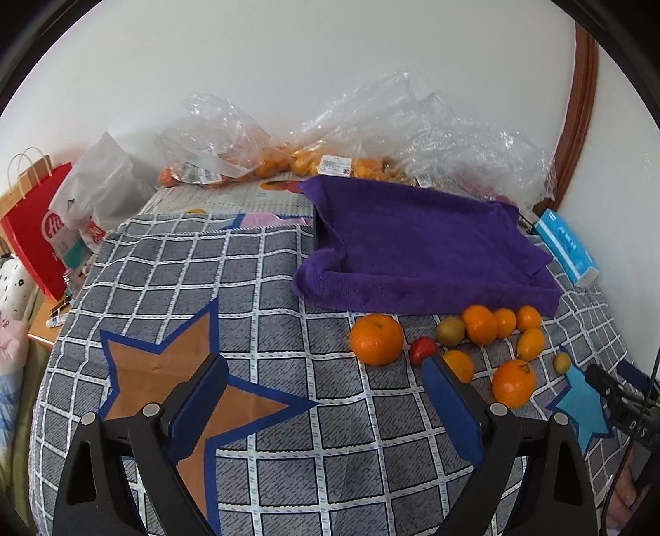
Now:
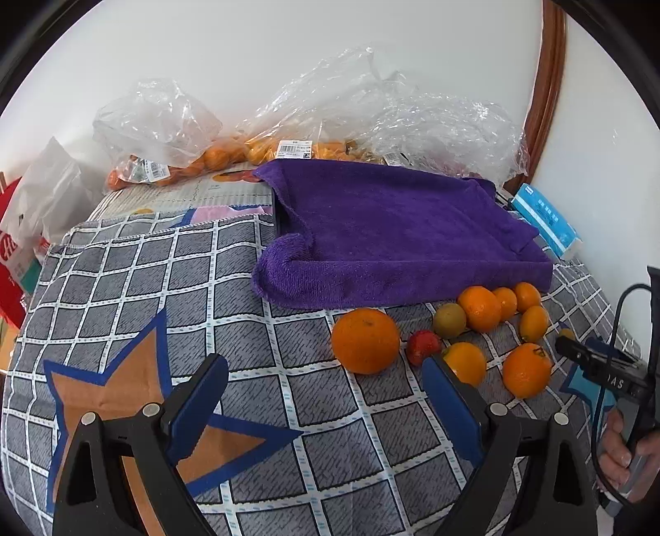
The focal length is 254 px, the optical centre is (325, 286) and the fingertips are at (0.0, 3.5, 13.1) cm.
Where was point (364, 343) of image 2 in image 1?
[374, 341]
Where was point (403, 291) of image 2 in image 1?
[415, 303]
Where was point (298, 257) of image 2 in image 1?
[331, 268]
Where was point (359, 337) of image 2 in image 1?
[370, 335]
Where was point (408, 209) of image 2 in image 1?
[432, 229]
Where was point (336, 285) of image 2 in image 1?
[359, 292]
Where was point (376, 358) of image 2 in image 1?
[382, 353]
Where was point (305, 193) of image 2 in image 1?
[342, 209]
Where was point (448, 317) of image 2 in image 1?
[448, 328]
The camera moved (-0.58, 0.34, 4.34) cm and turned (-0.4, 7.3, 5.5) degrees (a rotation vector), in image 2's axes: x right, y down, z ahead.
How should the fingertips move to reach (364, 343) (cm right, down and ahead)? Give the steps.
Same point in image 1: (374, 341)
Lens distortion: small
With the camera's turn undone = (374, 341) rotated by (0.4, -7.3, -5.5) degrees = (346, 335)
Parallax in x = 346 - 364 = -18 px
Pixels from centre = 346 - 325 = 21 px
Depth = (focal length * move right - pixels from centre * move ahead) / parallax = (254 * (-0.58) - 21 * 4.34) / (-18) = (-147.32 - 91.14) / (-18) = -238.46 / (-18) = 13.2 cm
Right of the camera = (x - centre x) * depth / focal length = (364 - 325) * 13.2 / 254 = 2.0 cm
Down from the camera = (y - centre y) * depth / focal length = (343 - 286) * 13.2 / 254 = 3.0 cm
Offset = (right, down, depth) - fingertips = (2.0, 3.0, 13.2) - (0.0, 3.5, 13.1) = (2.0, -0.5, 0.1) cm
Is that point where the fingertips would close? maybe
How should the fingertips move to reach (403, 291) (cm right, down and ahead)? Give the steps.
Same point in image 1: (415, 303)
Lens distortion: too large to triangulate
Estimated depth: about 18.0 cm
Right of the camera: about 5.7 cm
Down from the camera: about 0.4 cm
Offset = (right, down, depth) - fingertips = (5.7, 0.4, 18.0) - (0.0, 3.5, 13.1) = (5.7, -3.1, 4.9) cm
Is that point where the fingertips would close? no
